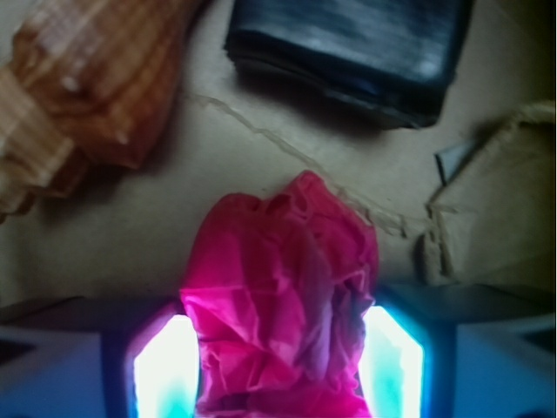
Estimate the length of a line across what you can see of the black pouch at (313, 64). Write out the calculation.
Real size ≈ 4.1 cm
Opposite edges: (234, 64), (456, 64)
Apparent size = 456 - 234 = 222 px
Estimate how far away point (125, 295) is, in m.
0.076
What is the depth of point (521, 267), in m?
0.077
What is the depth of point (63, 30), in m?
0.034
